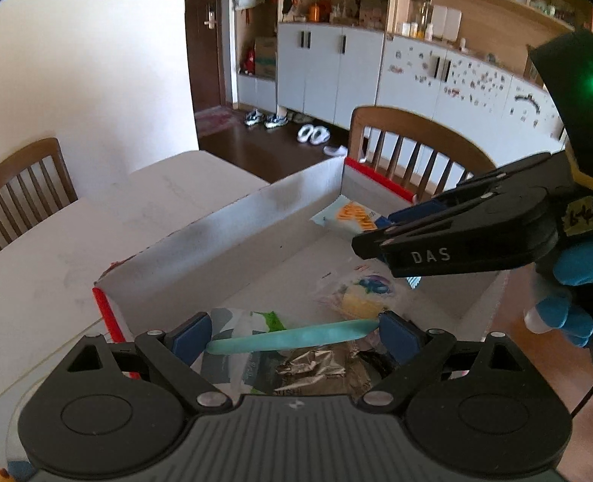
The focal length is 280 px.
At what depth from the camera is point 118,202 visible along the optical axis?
40.3 centimetres

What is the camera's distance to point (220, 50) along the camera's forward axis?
232.5 cm

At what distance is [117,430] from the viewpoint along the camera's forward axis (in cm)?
4.1

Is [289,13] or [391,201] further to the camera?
[289,13]

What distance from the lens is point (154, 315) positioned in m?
0.22

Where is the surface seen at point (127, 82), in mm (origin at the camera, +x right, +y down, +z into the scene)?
(-634, -601, 808)

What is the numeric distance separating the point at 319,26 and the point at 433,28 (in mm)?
797

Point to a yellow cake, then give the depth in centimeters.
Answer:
[364, 298], 24.4 centimeters

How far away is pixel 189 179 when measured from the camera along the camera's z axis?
44.9 centimetres

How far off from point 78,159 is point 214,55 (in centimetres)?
218.9

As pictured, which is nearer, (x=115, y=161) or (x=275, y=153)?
(x=115, y=161)

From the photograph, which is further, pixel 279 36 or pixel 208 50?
pixel 208 50

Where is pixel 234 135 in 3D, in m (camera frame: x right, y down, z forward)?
(-0.521, -0.889, 2.256)

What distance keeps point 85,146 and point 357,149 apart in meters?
0.98

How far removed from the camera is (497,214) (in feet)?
0.29

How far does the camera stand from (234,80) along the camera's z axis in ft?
8.24

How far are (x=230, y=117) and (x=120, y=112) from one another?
1807 mm

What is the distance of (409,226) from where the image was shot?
0.14 metres
